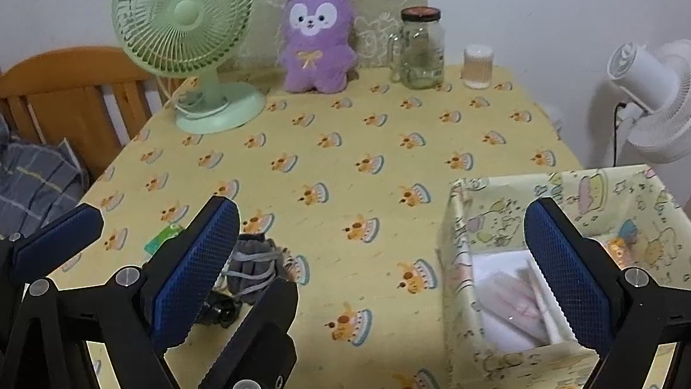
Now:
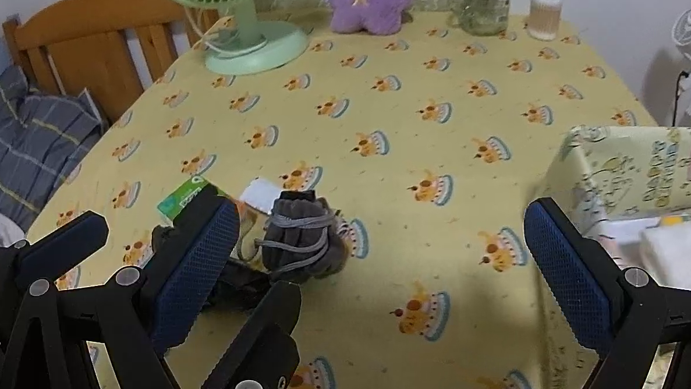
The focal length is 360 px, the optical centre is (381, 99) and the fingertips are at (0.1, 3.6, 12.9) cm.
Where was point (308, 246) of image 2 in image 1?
[259, 274]
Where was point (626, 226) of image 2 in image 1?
[514, 257]
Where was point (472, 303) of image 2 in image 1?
[390, 318]
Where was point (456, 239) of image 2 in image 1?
[379, 269]
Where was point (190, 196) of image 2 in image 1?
[169, 239]
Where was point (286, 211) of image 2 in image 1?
[242, 249]
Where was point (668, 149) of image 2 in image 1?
[551, 191]
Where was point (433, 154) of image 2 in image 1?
[365, 201]
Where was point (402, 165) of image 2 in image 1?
[338, 211]
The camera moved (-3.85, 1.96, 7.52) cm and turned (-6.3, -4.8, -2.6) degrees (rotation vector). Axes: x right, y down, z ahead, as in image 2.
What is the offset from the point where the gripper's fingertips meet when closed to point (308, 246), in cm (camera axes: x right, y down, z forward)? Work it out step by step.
Same point in image 1: (259, 274)
Lens distortion: too large to triangulate
Estimated depth ≈ 21.4 cm
Right of the camera ≈ -4.6 cm
Down from the camera ≈ 9.4 cm
From the fingertips = (right, down, depth) − fingertips = (-4.6, 9.4, 21.4) − (0.1, 3.6, 12.9) = (-4.7, 5.8, 8.5) cm
Would closing now pinch that exact spot? no
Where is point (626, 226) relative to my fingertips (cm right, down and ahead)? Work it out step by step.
Same point in image 1: (514, 257)
Lens distortion: too large to triangulate
Estimated depth ≈ 22.4 cm
Right of the camera ≈ 19.6 cm
Down from the camera ≈ 10.1 cm
From the fingertips = (right, down, depth) − fingertips = (19.6, 10.1, 22.4) − (0.1, 3.6, 12.9) = (19.5, 6.5, 9.5) cm
Would closing now pinch that exact spot? no
